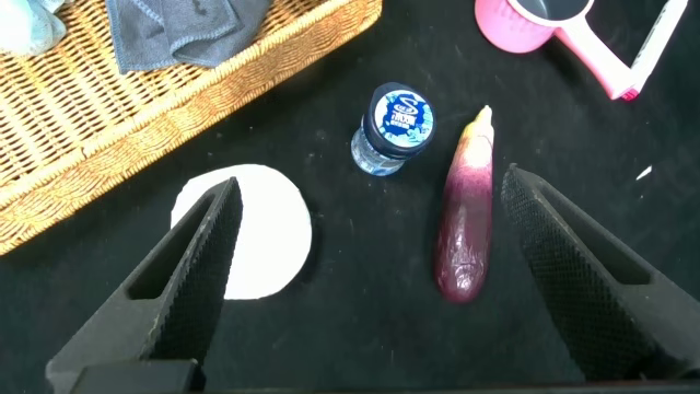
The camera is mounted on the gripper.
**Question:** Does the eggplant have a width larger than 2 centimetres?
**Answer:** yes

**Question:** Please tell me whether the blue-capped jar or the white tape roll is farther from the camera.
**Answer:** The white tape roll, by depth.

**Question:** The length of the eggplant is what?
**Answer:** I'd say 15.3 centimetres.

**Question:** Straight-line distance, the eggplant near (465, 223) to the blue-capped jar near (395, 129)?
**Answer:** Somewhere around 9.6 centimetres.

